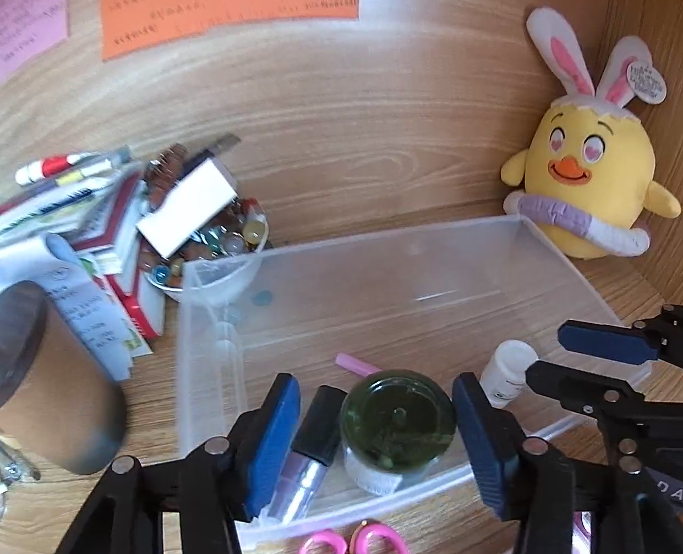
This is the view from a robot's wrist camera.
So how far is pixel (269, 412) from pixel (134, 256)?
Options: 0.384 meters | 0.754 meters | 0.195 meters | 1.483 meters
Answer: 0.195 meters
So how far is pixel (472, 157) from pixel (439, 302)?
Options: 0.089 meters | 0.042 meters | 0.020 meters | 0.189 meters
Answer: 0.189 meters
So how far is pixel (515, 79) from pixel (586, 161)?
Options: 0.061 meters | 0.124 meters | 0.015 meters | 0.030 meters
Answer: 0.124 meters
